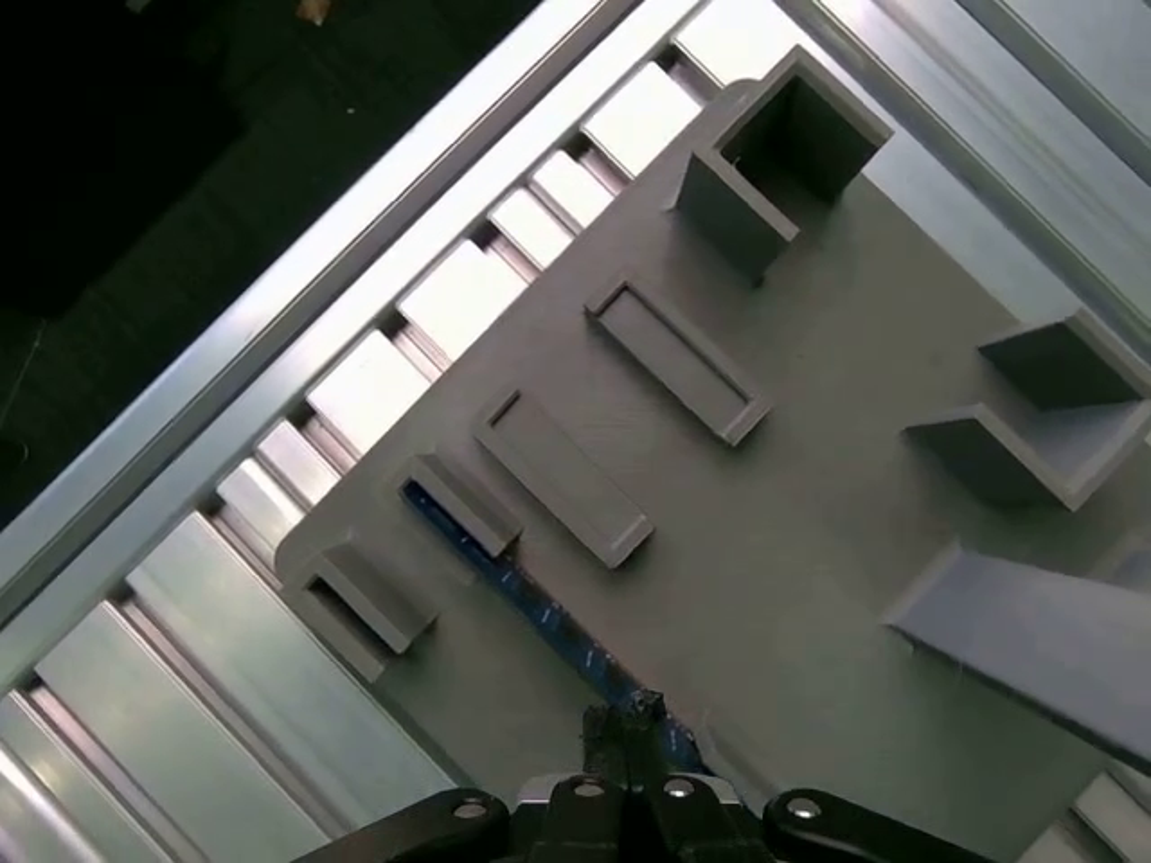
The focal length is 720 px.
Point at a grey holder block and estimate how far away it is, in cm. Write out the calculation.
Location: (517, 432)
Edge pixels: (490, 404), (634, 548)
Apparent size = √((634 - 490)² + (548 - 404)²) = 204 px
Physical size ≈ 5.6 cm
Depth = focal length · physical size / apparent size = 720 · 5.6 / 204 = 19.8 cm
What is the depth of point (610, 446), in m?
0.210
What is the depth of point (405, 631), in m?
0.188
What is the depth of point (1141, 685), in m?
0.118
